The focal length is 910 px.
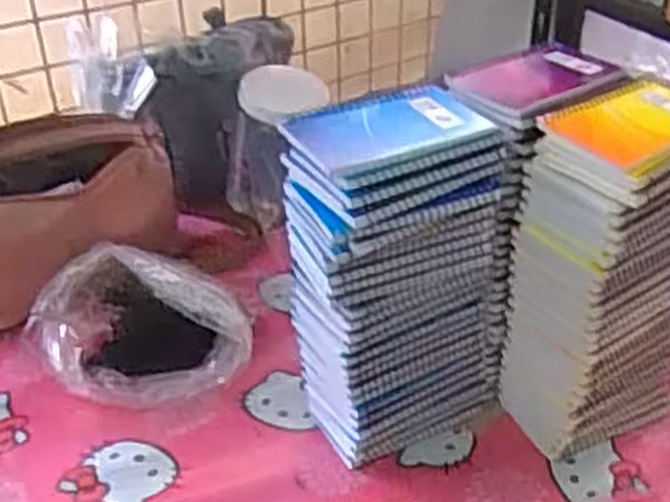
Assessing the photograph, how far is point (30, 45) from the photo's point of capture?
3.345ft

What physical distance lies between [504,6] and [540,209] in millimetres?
880

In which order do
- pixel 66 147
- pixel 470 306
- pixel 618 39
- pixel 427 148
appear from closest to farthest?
pixel 427 148 → pixel 470 306 → pixel 66 147 → pixel 618 39

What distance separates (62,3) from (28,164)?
22.3cm

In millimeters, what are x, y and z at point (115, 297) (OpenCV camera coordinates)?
(-192, 42, 845)

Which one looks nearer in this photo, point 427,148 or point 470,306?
point 427,148

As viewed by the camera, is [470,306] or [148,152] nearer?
[470,306]

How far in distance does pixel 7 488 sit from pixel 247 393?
7.85 inches

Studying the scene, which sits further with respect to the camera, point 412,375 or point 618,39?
point 618,39

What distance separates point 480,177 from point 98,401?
393 mm

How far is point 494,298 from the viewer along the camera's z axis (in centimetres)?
73.5

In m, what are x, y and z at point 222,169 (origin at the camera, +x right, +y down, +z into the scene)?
(-0.128, -0.096, 1.102)

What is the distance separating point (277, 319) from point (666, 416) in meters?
0.381

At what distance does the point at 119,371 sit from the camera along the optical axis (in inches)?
32.09

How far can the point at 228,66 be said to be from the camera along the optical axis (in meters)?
0.973

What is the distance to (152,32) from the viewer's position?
1.105 m

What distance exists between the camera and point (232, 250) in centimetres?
100.5

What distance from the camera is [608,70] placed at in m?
0.710

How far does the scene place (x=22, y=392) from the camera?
0.837 m

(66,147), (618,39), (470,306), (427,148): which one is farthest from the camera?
(618,39)

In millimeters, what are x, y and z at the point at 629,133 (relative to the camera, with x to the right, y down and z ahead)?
(209, -83, 625)

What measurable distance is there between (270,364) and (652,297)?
1.177ft

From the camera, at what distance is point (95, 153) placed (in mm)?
896
